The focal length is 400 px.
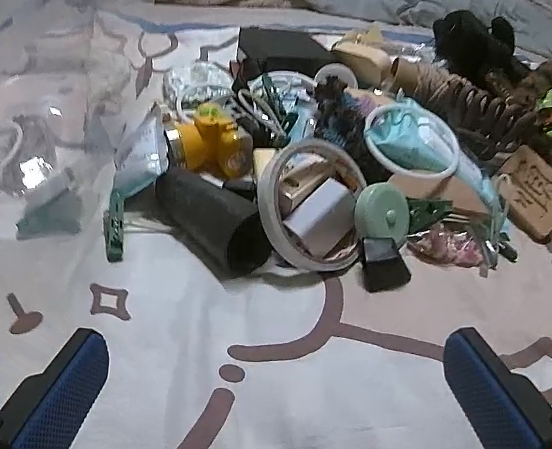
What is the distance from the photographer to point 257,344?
0.22 m

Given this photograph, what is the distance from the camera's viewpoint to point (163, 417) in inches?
6.85

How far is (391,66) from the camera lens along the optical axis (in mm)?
411

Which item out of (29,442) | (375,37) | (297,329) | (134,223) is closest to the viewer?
(29,442)

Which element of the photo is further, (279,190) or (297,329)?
(279,190)

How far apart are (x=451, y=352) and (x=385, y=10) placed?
87.6 cm

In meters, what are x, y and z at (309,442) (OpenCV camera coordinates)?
(0.016, 0.104, 0.173)

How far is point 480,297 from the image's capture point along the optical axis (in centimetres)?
24.9

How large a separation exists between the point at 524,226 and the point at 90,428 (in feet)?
1.17

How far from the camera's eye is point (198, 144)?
328 millimetres

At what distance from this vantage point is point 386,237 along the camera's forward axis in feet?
0.89

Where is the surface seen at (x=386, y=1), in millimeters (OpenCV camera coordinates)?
(248, -495, 778)

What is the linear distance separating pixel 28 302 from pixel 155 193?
12.8 cm

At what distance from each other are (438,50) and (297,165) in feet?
1.21

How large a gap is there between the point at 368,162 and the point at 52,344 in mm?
247

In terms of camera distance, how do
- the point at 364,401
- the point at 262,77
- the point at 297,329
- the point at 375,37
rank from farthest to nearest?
the point at 375,37
the point at 262,77
the point at 297,329
the point at 364,401

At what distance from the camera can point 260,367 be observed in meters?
0.21

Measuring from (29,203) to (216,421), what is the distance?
221 mm

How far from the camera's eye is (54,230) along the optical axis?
0.890 feet

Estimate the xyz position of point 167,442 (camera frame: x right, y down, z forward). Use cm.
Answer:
(-5.0, 10.2, 16.5)

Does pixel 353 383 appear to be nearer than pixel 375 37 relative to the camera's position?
Yes

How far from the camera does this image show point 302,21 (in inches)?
28.72

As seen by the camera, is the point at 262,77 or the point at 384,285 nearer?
the point at 384,285
